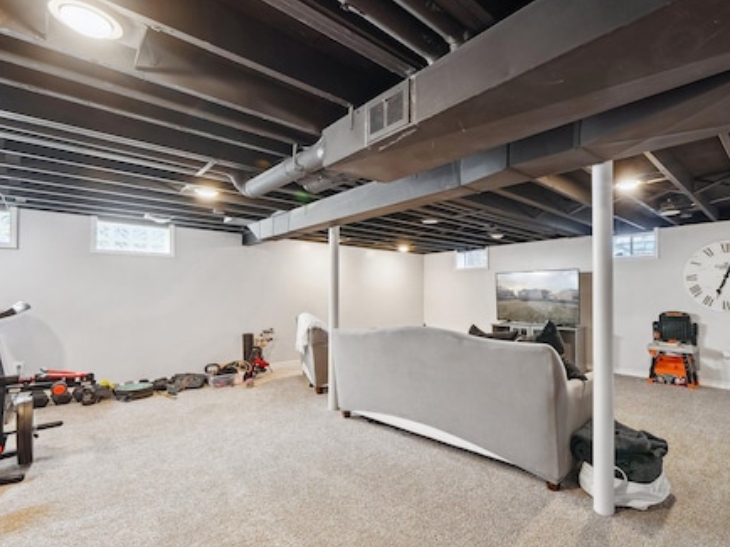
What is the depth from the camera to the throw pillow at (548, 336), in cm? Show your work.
Opposite edges: (535, 336), (565, 353)
Physical size across the line of sight ≈ 28.2 cm
Apparent size = √((565 - 535)² + (353 - 336)²) = 34 px
Focal length ≈ 380 px
Depth = focal length × physical size / apparent size = 380 × 28.2 / 34 = 315.2 cm
